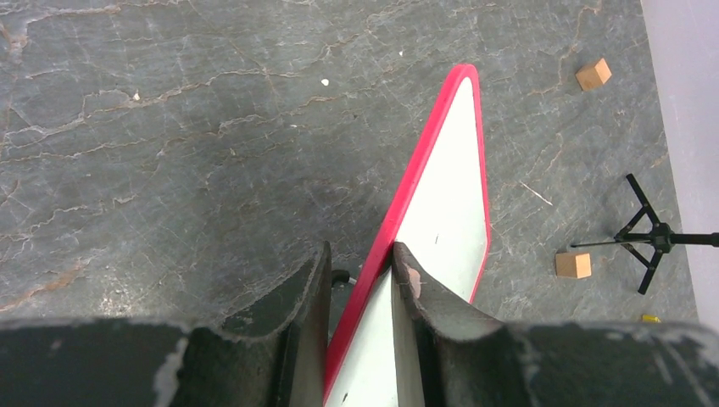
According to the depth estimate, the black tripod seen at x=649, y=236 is 0.500 metres from the camera.
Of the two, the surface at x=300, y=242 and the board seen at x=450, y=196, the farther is the surface at x=300, y=242.
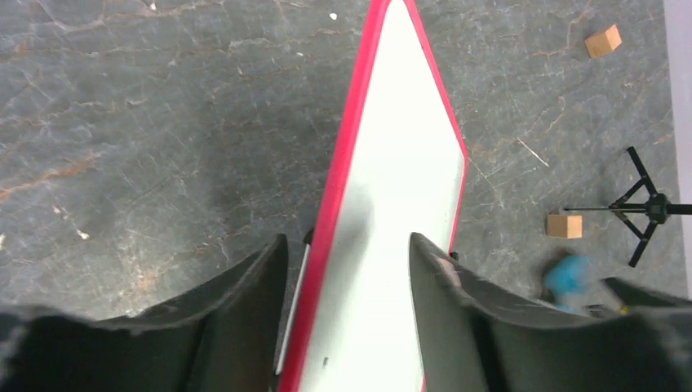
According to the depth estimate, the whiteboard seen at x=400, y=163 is 0.179 metres from the camera.
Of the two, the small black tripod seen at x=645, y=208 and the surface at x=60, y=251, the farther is the small black tripod seen at x=645, y=208.
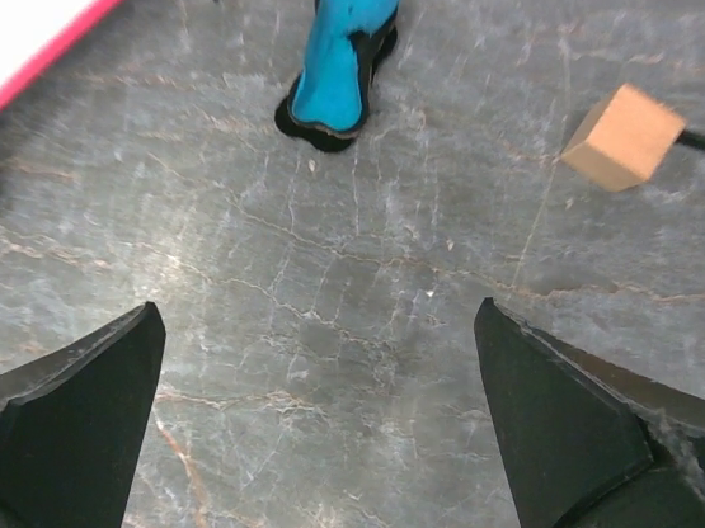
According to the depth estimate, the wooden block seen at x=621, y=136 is 0.225 metres from the camera.
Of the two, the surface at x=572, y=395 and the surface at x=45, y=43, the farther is the surface at x=45, y=43.
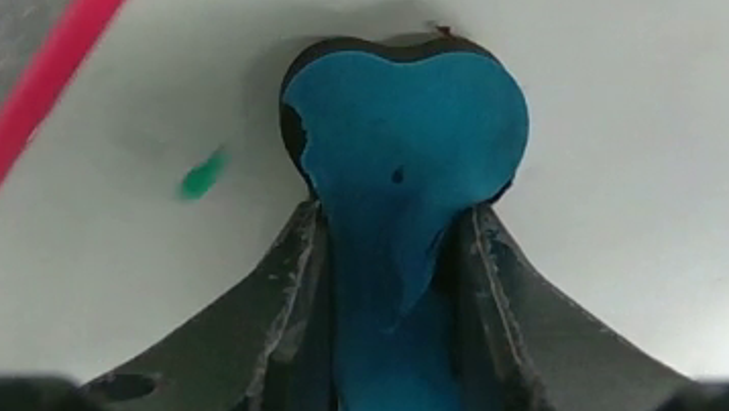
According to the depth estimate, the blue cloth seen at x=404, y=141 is 0.132 metres from the camera.
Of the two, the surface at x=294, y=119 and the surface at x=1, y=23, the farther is the surface at x=1, y=23.
